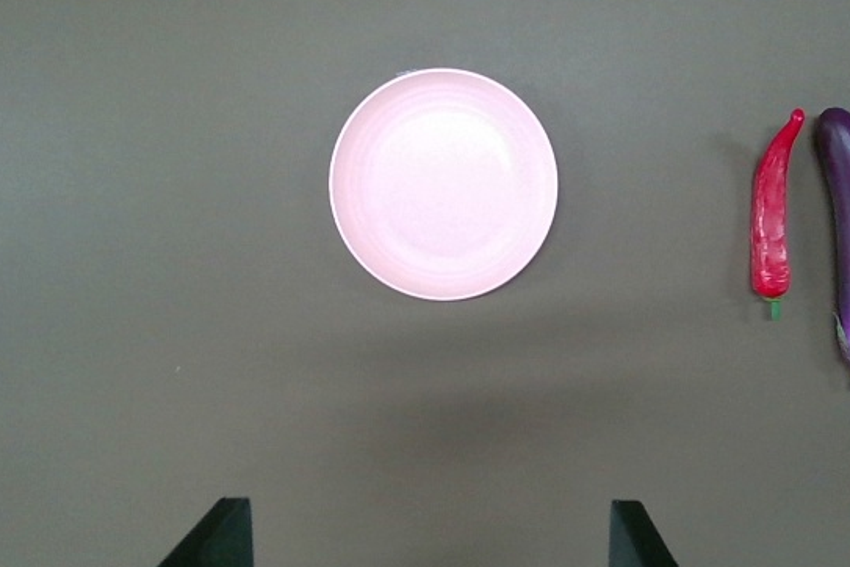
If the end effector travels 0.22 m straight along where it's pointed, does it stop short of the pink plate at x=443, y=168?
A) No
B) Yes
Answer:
B)
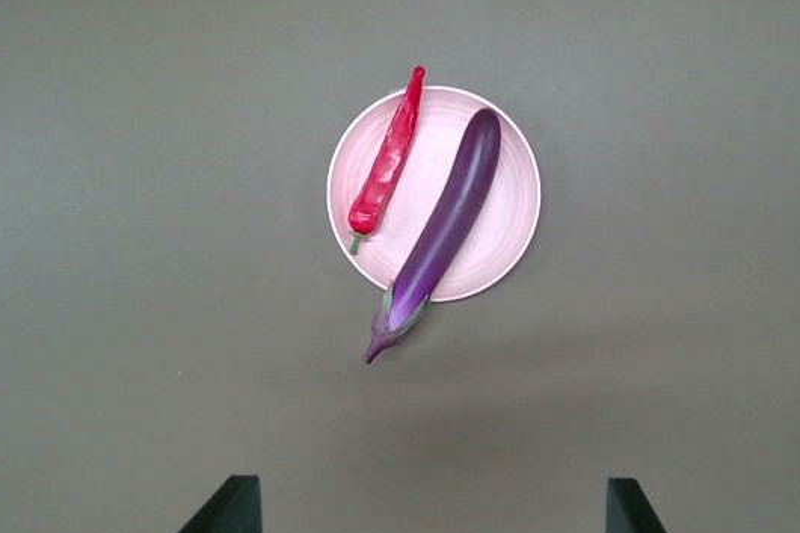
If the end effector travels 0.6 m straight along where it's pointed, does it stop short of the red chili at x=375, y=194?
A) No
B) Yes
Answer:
A)
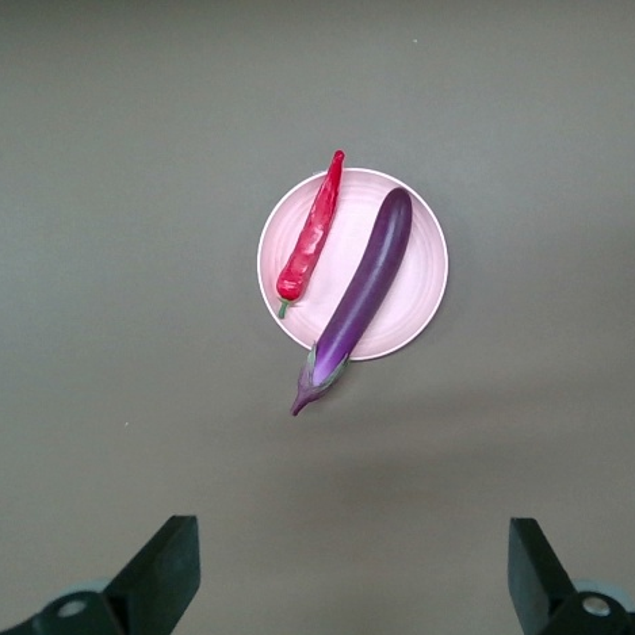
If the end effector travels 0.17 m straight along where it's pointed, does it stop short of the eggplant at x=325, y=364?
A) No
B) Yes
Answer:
B)
